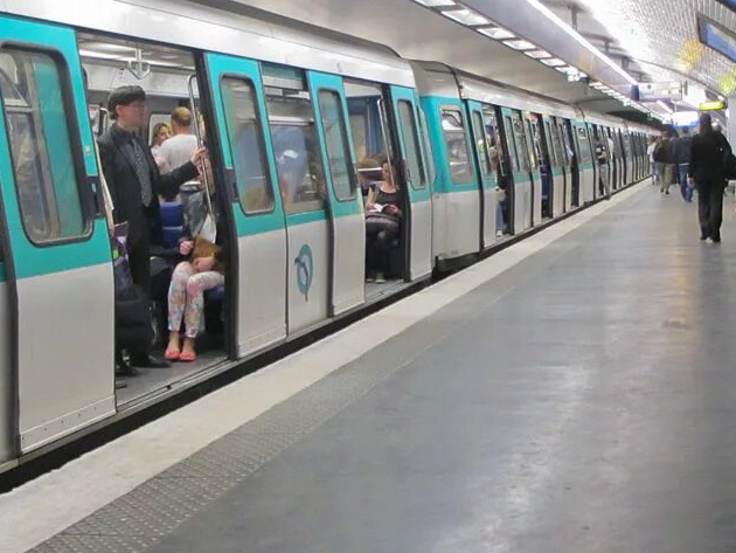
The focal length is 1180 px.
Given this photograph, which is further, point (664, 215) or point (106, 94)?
point (664, 215)

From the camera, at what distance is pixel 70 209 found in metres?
5.47

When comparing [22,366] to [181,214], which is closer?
[22,366]

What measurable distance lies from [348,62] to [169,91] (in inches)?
84.1

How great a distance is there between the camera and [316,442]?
558 cm

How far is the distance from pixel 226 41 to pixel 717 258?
25.2 feet

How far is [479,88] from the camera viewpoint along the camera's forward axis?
15.4 m

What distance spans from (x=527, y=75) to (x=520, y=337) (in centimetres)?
1902

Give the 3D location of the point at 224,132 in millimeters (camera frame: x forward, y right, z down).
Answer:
(7105, -861, -868)

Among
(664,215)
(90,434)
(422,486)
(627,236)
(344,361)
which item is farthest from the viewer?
(664,215)

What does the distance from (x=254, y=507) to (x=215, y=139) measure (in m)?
2.99

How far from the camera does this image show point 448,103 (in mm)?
13614

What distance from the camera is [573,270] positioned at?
40.9 ft

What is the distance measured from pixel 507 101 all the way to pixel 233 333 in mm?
10761

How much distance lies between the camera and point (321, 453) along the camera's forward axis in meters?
5.39

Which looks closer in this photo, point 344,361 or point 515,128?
point 344,361

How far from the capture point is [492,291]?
35.7 ft

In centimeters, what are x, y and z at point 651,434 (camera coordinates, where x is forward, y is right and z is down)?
(548, 131, 73)

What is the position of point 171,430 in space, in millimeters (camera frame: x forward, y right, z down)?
(5993, -977, 762)

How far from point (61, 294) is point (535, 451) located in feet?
7.26

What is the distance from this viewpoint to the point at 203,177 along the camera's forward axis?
738 centimetres

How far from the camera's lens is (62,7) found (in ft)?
17.9

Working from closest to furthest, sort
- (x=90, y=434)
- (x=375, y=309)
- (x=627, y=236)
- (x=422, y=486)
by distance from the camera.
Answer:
(x=422, y=486) → (x=90, y=434) → (x=375, y=309) → (x=627, y=236)
